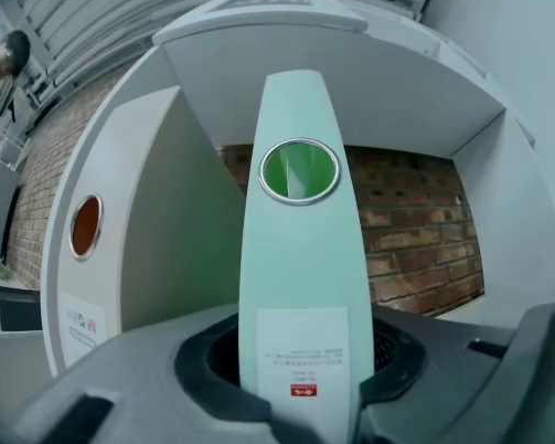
Q: Check the photo: how much farther is point [381, 74] than the beige board located at [148, 230]?
A) 3 cm
B) 6 cm
C) 12 cm
A: C)
Q: depth of point [222, 191]
A) 14 cm
B) 7 cm
A: A)
Q: For the log: distance between point [351, 105] and the beige board located at [148, 230]?
A) 35 cm
B) 16 cm
A: A)
Q: Depth reading at point [401, 122]?
A) 27 cm
B) 39 cm
A: A)
Q: What's the camera's distance to point [203, 215]?
A) 11 cm
B) 7 cm
A: A)
